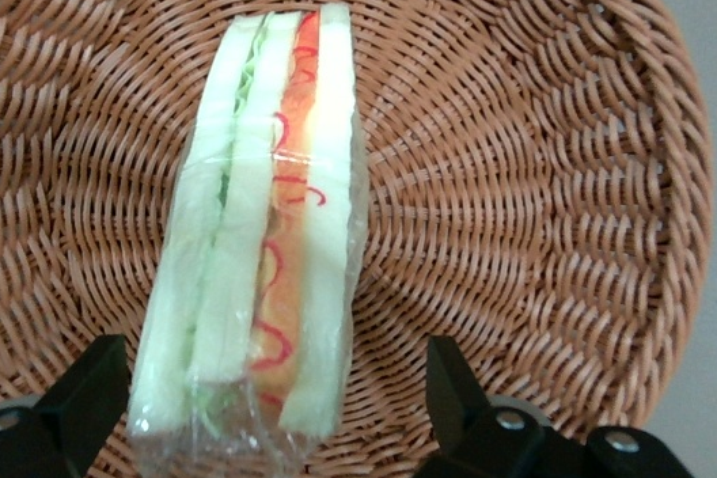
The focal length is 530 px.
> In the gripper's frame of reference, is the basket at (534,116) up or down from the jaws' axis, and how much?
Go 6.7 centimetres up.
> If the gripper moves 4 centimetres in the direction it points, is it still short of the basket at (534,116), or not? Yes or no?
Yes
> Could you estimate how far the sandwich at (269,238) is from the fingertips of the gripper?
Something like 4.7 centimetres.
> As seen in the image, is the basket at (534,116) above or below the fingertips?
The basket at (534,116) appears above the fingertips in the image.
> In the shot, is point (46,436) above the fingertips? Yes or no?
No.
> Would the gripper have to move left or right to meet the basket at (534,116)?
I'd say right.
